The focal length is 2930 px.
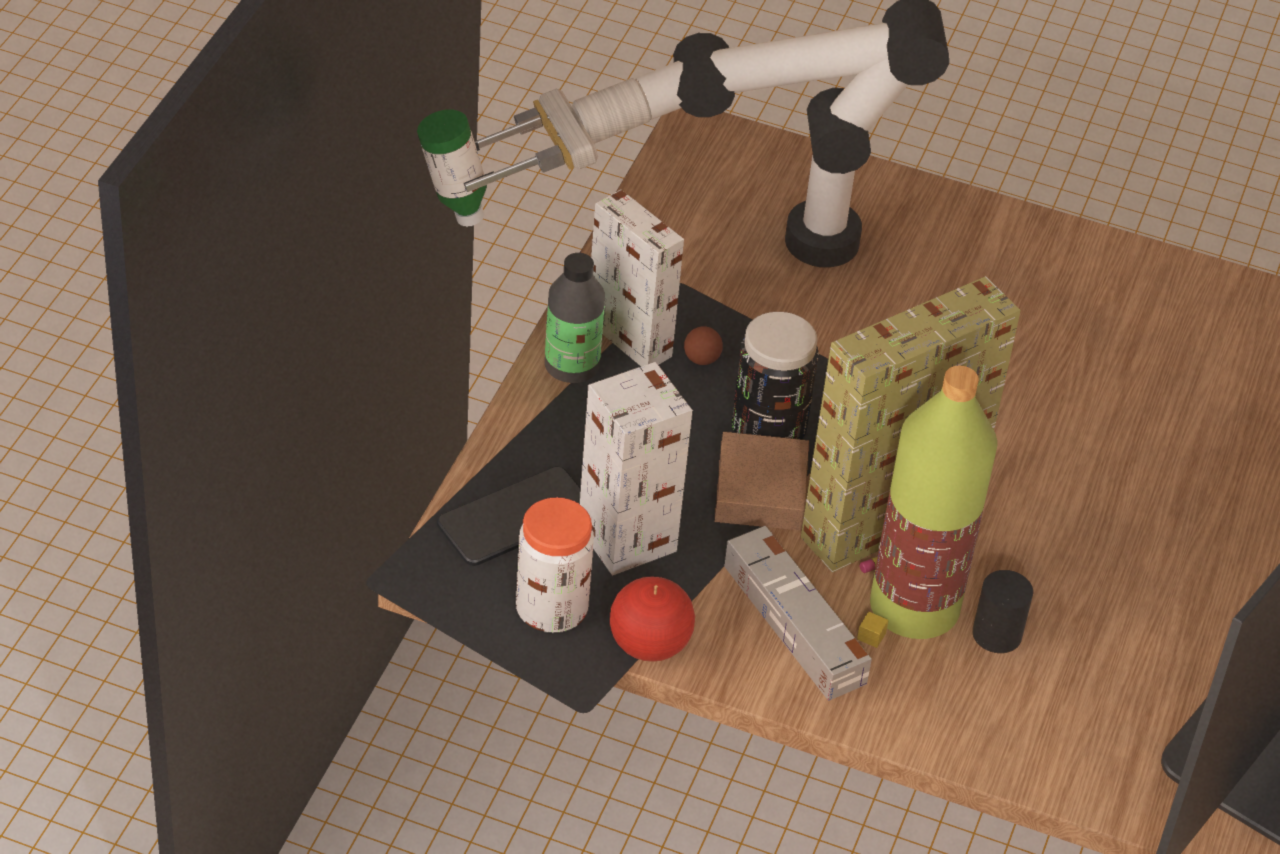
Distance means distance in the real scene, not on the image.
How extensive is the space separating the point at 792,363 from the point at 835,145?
288 mm

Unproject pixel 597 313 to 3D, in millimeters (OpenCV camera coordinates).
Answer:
(-43, -114, 2948)

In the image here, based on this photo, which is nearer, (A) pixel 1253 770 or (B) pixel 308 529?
(A) pixel 1253 770

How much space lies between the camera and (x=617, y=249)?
295.9cm

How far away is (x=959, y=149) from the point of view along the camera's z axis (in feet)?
15.253

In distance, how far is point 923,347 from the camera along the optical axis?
2.687m

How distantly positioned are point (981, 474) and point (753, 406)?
1.100 ft

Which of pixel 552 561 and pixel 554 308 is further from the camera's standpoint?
pixel 554 308

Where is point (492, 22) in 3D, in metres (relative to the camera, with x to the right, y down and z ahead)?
(-0.241, -0.662, 4.794)

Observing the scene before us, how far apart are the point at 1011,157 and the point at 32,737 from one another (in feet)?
6.020

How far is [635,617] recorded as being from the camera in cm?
271.1

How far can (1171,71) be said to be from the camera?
482.1 centimetres

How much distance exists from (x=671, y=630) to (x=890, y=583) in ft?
0.715

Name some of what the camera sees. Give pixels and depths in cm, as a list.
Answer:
- bottle (574, 321): 294.3 cm
- box (637, 277): 295.5 cm

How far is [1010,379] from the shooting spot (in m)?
3.053

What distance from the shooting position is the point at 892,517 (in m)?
2.717

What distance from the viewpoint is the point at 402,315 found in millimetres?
3438
